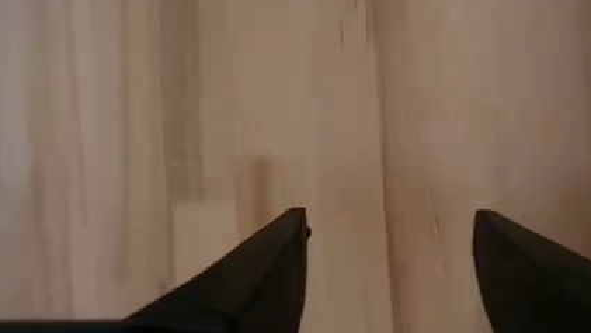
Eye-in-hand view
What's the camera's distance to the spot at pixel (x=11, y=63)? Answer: 32.9 cm
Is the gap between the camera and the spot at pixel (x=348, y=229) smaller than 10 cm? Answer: nope
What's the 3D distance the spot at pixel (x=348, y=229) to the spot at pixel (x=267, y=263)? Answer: 20.8 cm
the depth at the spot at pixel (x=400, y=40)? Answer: 27.5 cm
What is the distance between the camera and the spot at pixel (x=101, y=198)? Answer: 31.3 cm
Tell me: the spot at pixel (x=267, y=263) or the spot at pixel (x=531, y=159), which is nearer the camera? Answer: the spot at pixel (x=267, y=263)
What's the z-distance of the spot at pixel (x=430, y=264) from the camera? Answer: 26.9 cm
